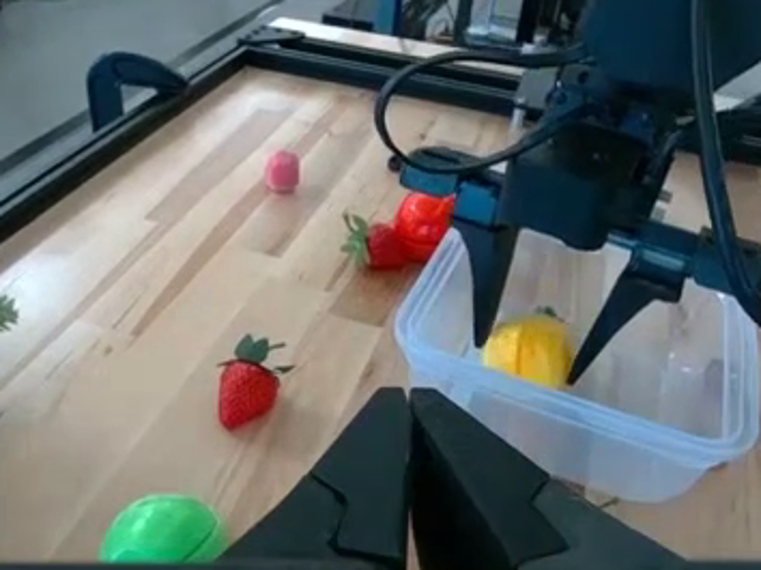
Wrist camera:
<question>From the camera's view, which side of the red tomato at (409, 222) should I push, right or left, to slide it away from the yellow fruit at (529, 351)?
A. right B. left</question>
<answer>A.</answer>
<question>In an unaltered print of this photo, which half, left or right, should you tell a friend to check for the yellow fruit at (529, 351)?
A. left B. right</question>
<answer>B.</answer>
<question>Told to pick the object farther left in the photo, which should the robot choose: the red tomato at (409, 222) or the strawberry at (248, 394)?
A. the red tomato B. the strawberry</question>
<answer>B.</answer>
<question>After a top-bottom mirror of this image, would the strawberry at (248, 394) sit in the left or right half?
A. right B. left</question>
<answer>B.</answer>
